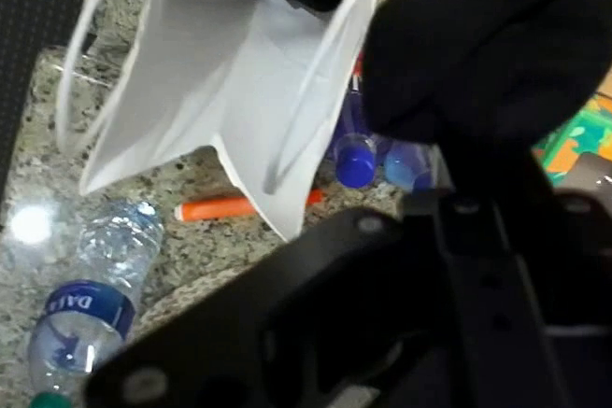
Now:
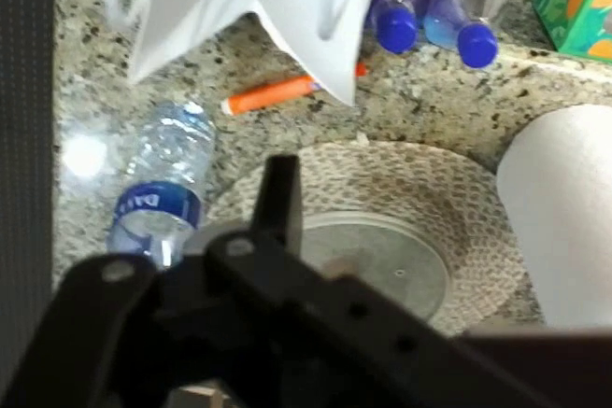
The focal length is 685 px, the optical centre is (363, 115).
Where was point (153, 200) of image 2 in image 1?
[86, 302]
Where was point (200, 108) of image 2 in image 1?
[152, 210]
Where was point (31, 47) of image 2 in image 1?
[1, 106]
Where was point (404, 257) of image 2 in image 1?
hidden
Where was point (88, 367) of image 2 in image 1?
on the gripper
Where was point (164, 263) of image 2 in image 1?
[81, 368]
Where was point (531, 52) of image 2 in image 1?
hidden
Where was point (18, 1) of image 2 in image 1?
out of view
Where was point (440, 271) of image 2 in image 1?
out of view
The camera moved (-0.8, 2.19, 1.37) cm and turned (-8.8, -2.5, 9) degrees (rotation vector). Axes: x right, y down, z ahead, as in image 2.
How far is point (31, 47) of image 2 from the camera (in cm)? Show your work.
In image 1: (1, 106)
Lens distortion: small
Corrected for the turn = (1, 106) rotated by (8.8, 2.5, -9) degrees = (31, 56)
Parallax in y = 56 - 47 = 9 px, too small to triangulate
Depth: about 165.6 cm
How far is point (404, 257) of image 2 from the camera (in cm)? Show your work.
In image 1: hidden, so can't triangulate
Depth: about 73.4 cm
